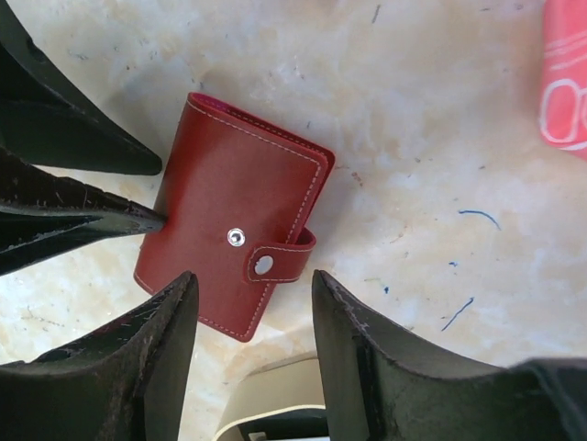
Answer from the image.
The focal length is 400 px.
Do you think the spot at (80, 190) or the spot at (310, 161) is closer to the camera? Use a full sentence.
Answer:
Of the spot at (80, 190) and the spot at (310, 161), nearest the camera position is the spot at (80, 190).
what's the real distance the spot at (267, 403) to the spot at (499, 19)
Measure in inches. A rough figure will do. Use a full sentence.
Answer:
The distance separating the spot at (267, 403) and the spot at (499, 19) is roughly 8 inches.
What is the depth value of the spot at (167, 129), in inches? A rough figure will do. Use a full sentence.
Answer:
Judging by eye, the spot at (167, 129) is 8 inches from the camera.
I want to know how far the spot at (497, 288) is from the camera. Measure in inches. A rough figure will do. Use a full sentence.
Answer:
In camera coordinates, the spot at (497, 288) has a depth of 8 inches.
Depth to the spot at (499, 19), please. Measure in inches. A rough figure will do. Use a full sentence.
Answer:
From the viewpoint of this photo, the spot at (499, 19) is 7 inches away.
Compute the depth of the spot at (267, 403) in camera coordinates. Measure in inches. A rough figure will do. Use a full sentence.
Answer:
From where the picture was taken, the spot at (267, 403) is about 8 inches away.
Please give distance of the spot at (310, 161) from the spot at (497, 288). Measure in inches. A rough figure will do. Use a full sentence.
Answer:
The straight-line distance between the spot at (310, 161) and the spot at (497, 288) is 5 inches.
